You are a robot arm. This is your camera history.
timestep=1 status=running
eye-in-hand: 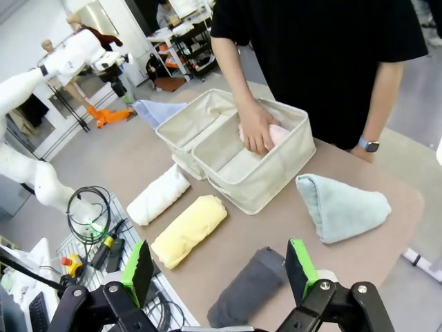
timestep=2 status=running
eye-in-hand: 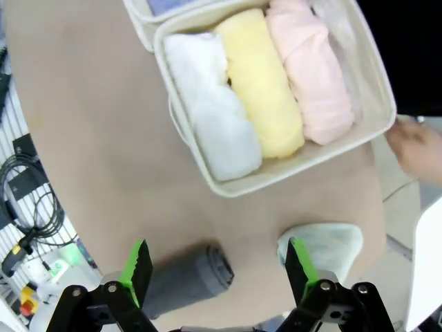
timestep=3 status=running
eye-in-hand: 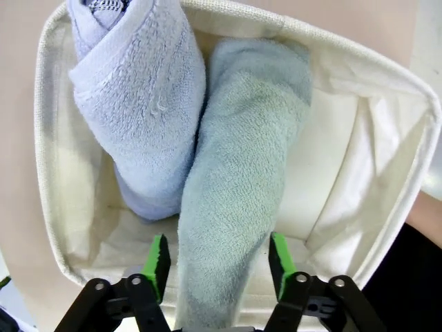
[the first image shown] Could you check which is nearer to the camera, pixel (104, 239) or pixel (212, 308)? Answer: Closer: pixel (212, 308)
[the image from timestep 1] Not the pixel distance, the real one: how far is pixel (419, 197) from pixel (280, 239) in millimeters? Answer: roughly 377 mm
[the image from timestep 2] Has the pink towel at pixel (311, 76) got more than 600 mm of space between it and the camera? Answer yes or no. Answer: No.
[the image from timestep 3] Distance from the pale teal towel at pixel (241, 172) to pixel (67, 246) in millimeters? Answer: Roughly 154 mm in a straight line.
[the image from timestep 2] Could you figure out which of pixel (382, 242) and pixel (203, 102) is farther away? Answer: Pixel (382, 242) is further away.
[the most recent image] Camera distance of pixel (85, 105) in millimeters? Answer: 105 mm.
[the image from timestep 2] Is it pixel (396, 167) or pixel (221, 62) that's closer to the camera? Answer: Pixel (221, 62).
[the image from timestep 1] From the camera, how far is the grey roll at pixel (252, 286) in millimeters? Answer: The depth is 465 mm.
